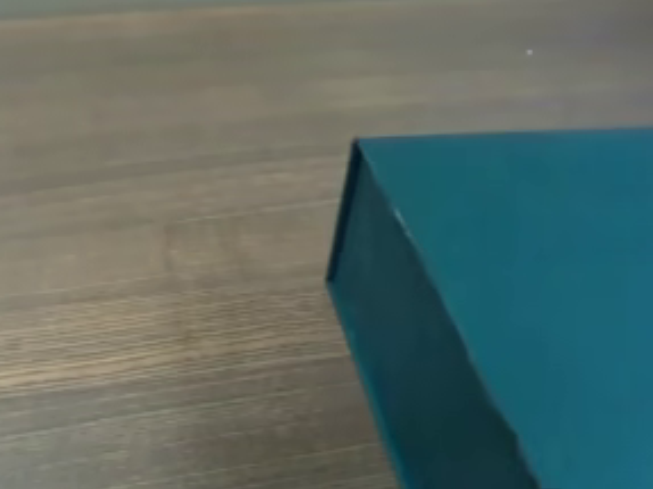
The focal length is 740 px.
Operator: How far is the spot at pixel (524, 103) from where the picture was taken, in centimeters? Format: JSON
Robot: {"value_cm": 53.6}
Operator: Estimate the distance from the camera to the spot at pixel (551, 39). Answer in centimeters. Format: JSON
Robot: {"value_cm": 62.4}
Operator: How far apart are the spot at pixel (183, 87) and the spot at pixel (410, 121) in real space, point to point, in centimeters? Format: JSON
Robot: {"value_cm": 15.2}
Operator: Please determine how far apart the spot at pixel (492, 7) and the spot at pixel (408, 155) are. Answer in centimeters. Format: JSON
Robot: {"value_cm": 40.9}
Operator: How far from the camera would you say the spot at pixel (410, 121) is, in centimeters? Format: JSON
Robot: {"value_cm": 49.6}
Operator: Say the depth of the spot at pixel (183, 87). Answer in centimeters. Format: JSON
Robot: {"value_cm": 49.7}
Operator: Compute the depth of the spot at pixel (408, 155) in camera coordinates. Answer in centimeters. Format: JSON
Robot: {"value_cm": 30.5}
